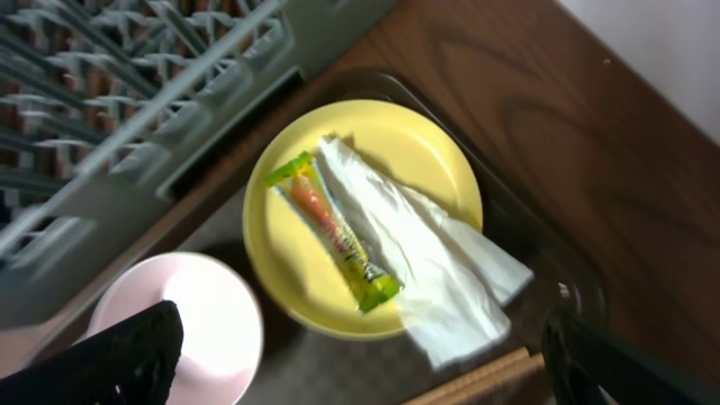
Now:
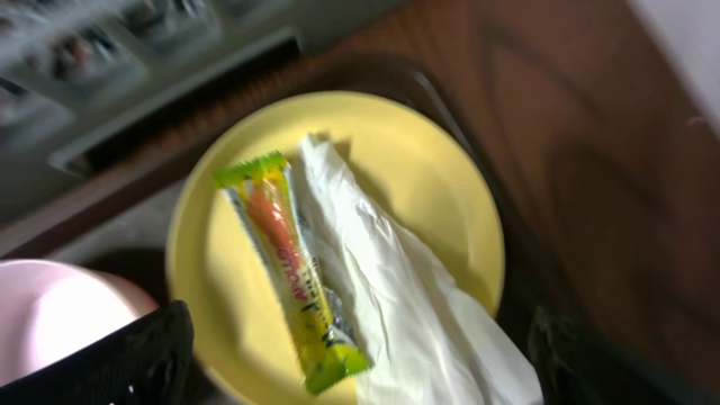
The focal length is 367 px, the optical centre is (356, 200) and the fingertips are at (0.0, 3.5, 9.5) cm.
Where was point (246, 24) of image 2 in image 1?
[267, 70]
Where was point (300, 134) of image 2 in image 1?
[317, 137]
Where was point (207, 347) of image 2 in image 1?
[285, 298]
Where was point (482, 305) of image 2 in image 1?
[470, 225]
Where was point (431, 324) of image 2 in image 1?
[437, 247]
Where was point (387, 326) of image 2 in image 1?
[407, 256]
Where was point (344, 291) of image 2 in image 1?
[372, 240]
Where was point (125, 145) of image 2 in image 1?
[195, 176]
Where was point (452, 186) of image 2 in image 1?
[431, 149]
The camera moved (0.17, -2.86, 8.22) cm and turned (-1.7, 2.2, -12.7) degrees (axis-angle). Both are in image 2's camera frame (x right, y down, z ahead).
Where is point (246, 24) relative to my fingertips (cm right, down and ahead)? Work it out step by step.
In image 1: (267, 70)
Lens distortion: small
Corrected for the turn = (267, 70) rotated by (1.7, -2.2, 12.7) degrees = (284, 38)
Shift in x = 284 - 246 = 38 px
Pixels from centre = 284 - 356 = -72 px
Depth = (focal length * move right - pixels from centre * move ahead) / shift = (367 * 0.17 - (-72) * 8.22) / 38 = (62.39 - (-591.84)) / 38 = 654.23 / 38 = 17.2 cm
Right of the camera ~ -5.2 cm
Down from the camera ~ -8.4 cm
Offset = (right, down, depth) - fingertips = (-5.2, -8.4, 17.2) - (0.0, 3.5, 9.5) = (-5.2, -11.9, 7.7) cm
Would the fingertips close on that exact spot? no
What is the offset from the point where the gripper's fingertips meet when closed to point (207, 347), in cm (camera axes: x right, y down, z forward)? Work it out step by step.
In image 1: (285, 298)
Lens distortion: small
Corrected for the turn = (285, 298) rotated by (1.7, -2.2, 12.7) degrees = (252, 268)
Shift in y = 268 - 347 = -79 px
Pixels from centre = 268 - 200 = 68 px
Depth = (focal length * move down - pixels from centre * move ahead) / shift = (367 * (-2.86) - 68 * 8.22) / (-79) = (-1049.62 - 558.96) / (-79) = -1608.58 / (-79) = 20.4 cm
Right of the camera = (x - centre x) * depth / focal length = (207 - 356) * 20.4 / 367 = -8.3 cm
Down from the camera = (y - centre y) * depth / focal length = (347 - 200) * 20.4 / 367 = 8.2 cm
Offset = (right, down, depth) - fingertips = (-8.3, 8.2, 20.4) - (0.0, 3.5, 9.5) = (-8.3, 4.7, 10.9) cm
Would the fingertips close on that exact spot? no
